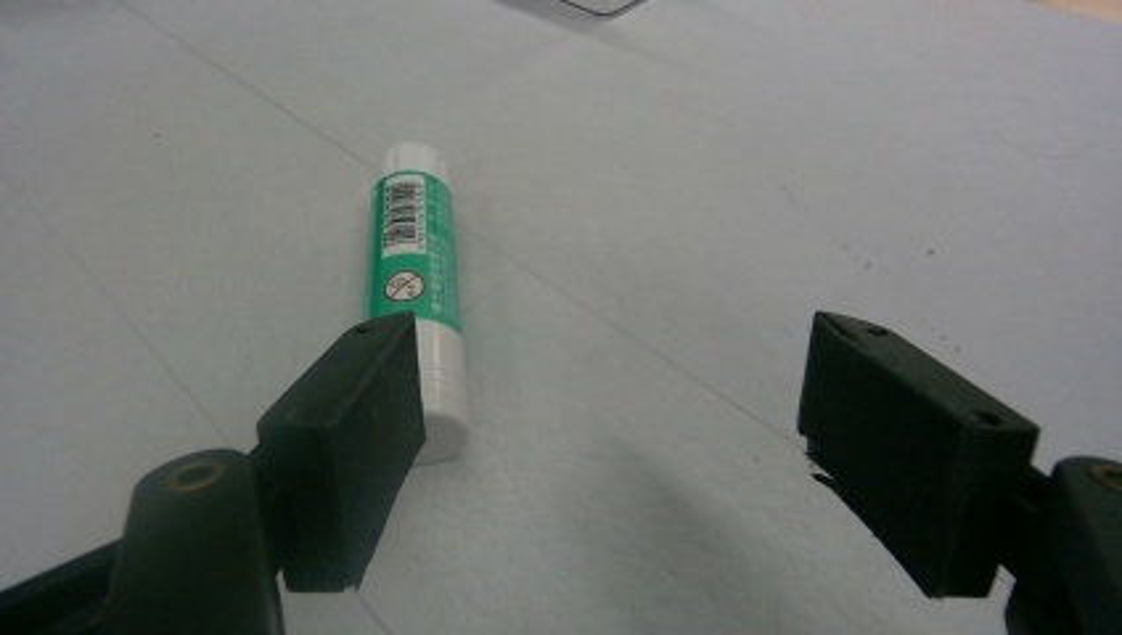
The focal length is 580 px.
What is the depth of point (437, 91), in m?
0.240
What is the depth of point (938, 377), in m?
0.075
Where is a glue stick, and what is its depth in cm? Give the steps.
Location: (414, 284)
Opposite edges: (368, 307), (455, 300)
Size in pixels = √((455 − 368)² + (307 − 300)²) = 87 px
Physical size ≈ 2.1 cm
Distance = focal length × physical size ÷ size in pixels = 580 × 2.1 ÷ 87 = 14.0 cm
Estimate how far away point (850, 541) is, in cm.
12.7
